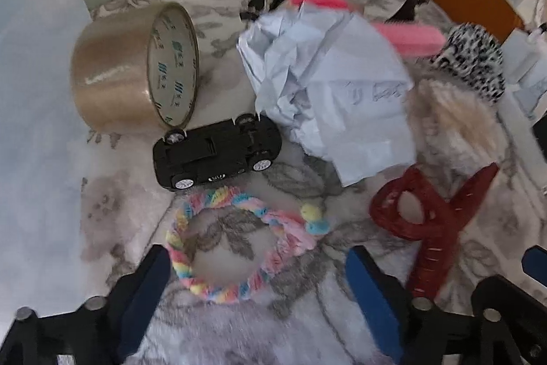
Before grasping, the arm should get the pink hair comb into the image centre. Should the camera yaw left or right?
Right.
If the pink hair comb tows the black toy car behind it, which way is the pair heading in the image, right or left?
Right.
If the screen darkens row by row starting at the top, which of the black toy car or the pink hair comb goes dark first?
The pink hair comb.
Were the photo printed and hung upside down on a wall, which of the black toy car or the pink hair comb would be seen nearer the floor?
The pink hair comb.
